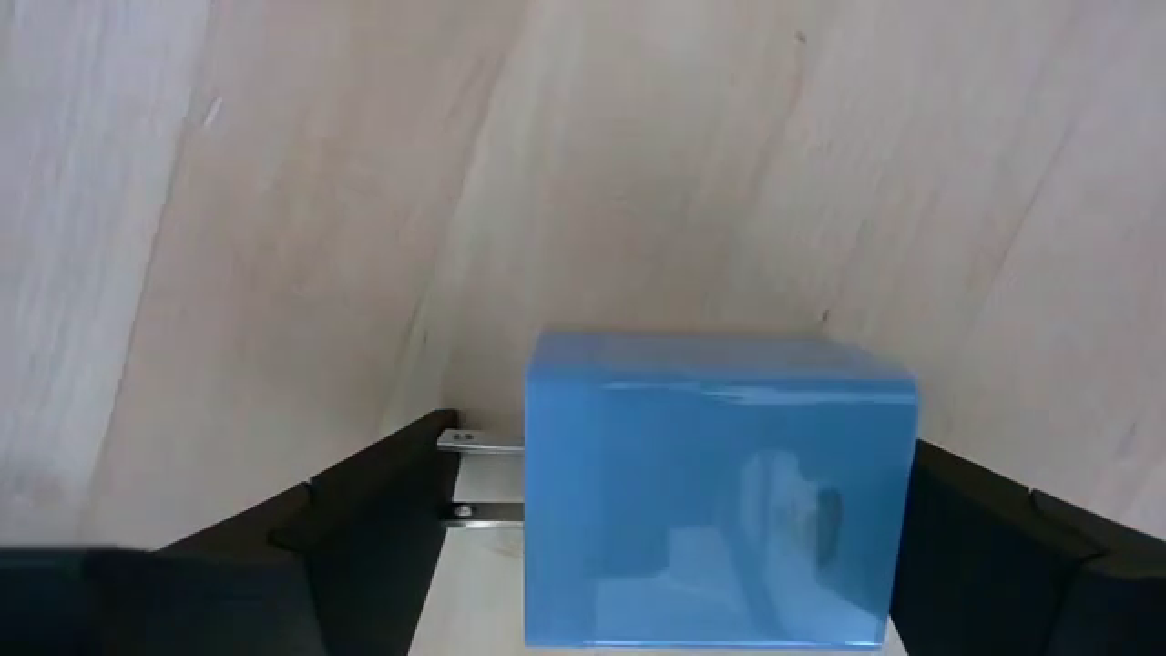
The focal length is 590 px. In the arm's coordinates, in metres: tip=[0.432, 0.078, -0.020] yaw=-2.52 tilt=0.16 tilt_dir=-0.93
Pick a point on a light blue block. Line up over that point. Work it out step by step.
Light blue block: at (720, 491)
Going straight down, the gripper lands at: (642, 437)
Error right in the image: about 0.006 m
Error up in the image: about 0.005 m, after correcting for the viewing angle (in raw pixels, the point is below the landing spot)
Image right, in the arm's axes = (cos(yaw), sin(yaw)) = (cos(-2.52), sin(-2.52)) = (-0.813, -0.582)
Image up, in the arm's axes = (-sin(yaw), cos(yaw)) = (0.582, -0.813)
Move = error right * image right + error up * image up = 0.006 * (-0.813, -0.582) + 0.005 * (0.582, -0.813) = (-0.002, -0.008) m
Goal = tip + move = (0.432, 0.078) + (-0.002, -0.008) = (0.430, 0.070) m
Distance to move = sqrt((-0.002)^2 + (-0.008)^2) = 0.008 m
Lined up to begin with (within 0.02 m)? 0.008 < 0.02, so yes
